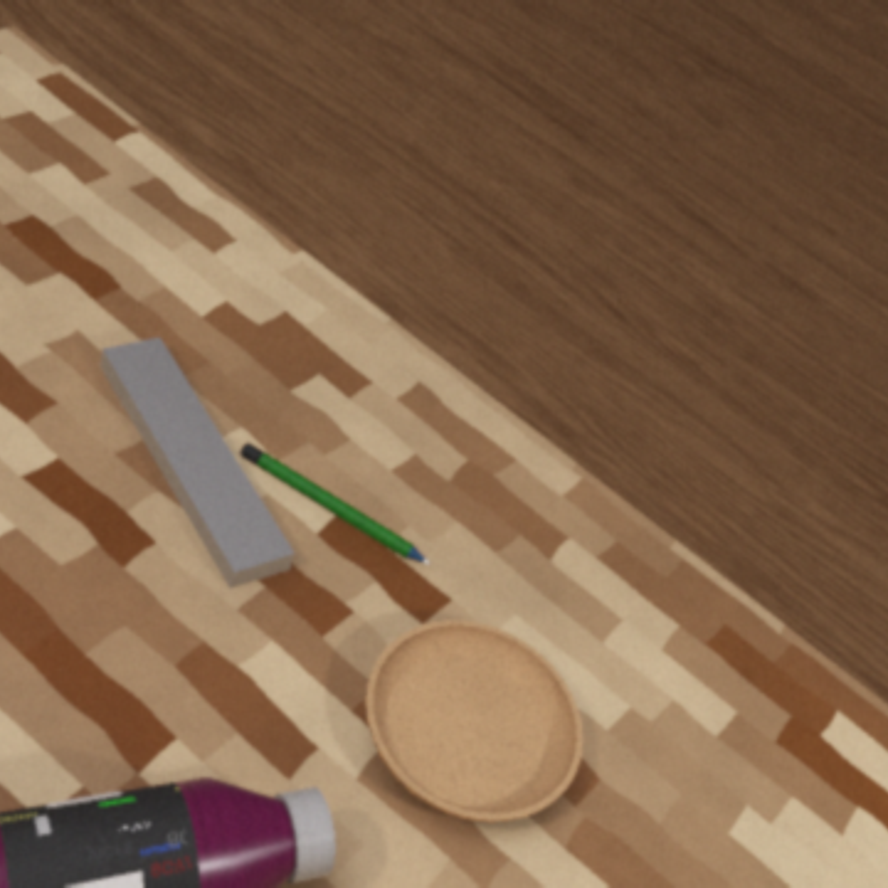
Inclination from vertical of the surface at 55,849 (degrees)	89
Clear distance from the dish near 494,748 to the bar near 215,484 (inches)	2.3
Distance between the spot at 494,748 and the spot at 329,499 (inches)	5.3
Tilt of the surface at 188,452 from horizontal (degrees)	0
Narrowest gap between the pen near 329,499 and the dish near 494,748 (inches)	1.5
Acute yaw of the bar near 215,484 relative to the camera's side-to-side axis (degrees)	57
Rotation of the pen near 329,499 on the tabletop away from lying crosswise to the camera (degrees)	28
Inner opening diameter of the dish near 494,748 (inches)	3.3
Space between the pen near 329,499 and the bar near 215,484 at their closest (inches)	0.3
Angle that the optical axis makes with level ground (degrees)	44
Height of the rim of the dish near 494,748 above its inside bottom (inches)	0.4
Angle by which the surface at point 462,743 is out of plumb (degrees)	90
